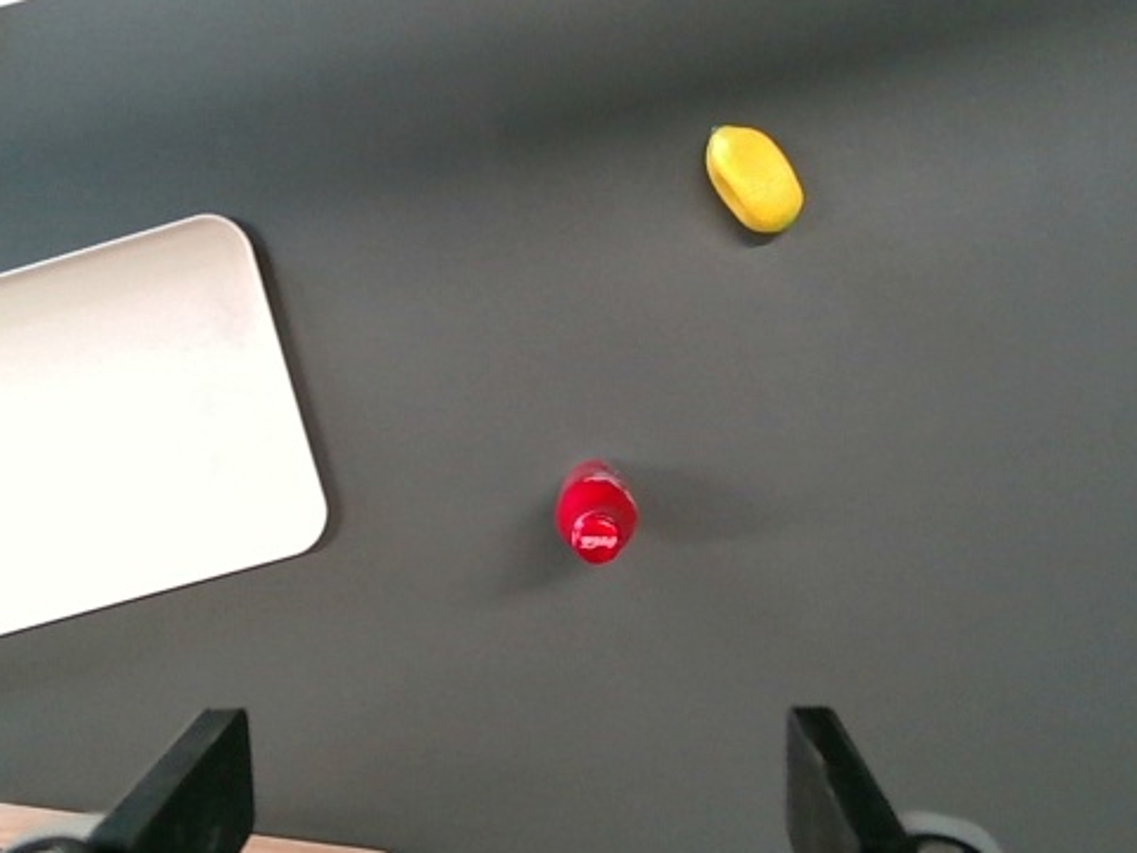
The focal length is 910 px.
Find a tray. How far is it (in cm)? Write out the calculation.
Pixel: (65, 435)
Opposite edges: (8, 273), (104, 607)
Apparent size = √((104 - 8)² + (607 - 273)²) = 348 px
Actual size ≈ 26.6 cm
Distance = focal length × actual size / apparent size = 910 × 26.6 / 348 = 69.6 cm
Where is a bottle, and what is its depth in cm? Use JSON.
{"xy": [594, 506], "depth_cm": 54.9}
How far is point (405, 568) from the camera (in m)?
0.698
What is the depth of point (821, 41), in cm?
68.1
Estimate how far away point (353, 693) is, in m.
0.702
